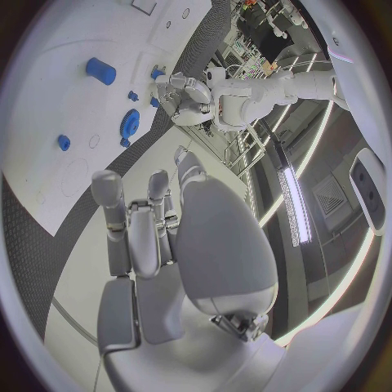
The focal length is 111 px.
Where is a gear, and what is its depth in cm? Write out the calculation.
Position in the image: (130, 125)
Edge pixels: (124, 138), (135, 110)
Apparent span = √((135 − 124)² + (138 − 110)²) = 30 px
True span ≈ 6.1 cm
Depth = focal length × true span / apparent span = 111 × 6.1 / 30 = 22.6 cm
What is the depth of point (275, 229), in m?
2.051
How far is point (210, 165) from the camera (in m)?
1.214
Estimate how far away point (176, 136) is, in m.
1.190
